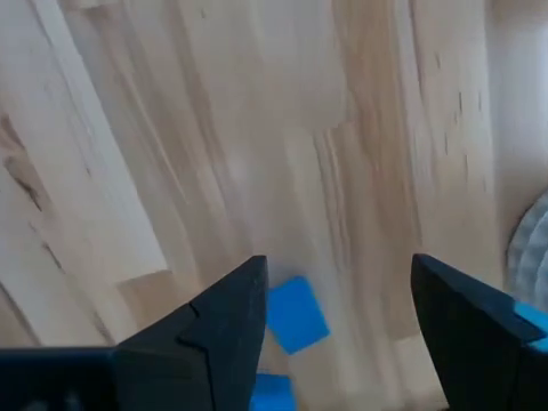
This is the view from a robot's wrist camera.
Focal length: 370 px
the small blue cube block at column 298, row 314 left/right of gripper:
left
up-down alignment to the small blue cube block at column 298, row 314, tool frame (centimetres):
down: 8.7
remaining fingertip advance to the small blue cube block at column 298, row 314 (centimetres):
9.5
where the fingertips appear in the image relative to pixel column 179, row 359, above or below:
above
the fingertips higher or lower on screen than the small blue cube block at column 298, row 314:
higher
